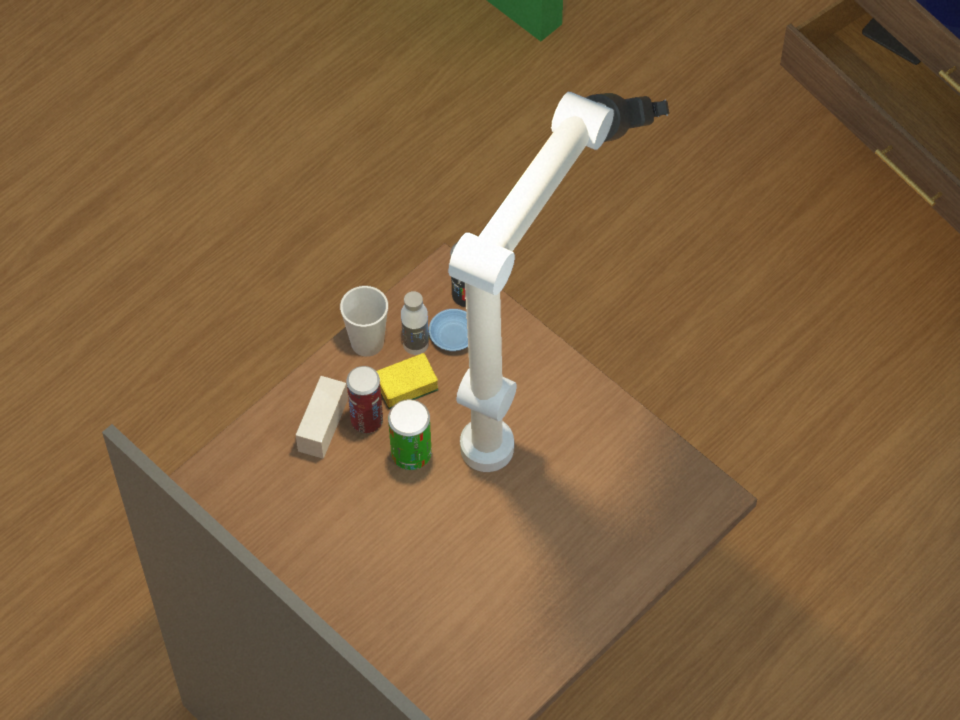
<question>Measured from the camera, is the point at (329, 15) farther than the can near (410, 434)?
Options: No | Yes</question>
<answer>Yes</answer>
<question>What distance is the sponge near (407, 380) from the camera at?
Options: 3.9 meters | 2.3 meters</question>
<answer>3.9 meters</answer>
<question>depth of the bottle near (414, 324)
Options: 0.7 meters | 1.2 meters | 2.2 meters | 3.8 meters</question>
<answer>3.8 meters</answer>
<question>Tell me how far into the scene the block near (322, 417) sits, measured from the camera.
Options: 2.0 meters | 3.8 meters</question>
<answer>3.8 meters</answer>
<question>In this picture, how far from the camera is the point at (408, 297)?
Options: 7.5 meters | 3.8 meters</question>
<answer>3.8 meters</answer>
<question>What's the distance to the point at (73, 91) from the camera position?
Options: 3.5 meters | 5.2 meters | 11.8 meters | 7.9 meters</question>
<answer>5.2 meters</answer>
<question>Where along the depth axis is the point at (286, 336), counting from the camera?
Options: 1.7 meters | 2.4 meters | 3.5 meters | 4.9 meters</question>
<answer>4.9 meters</answer>
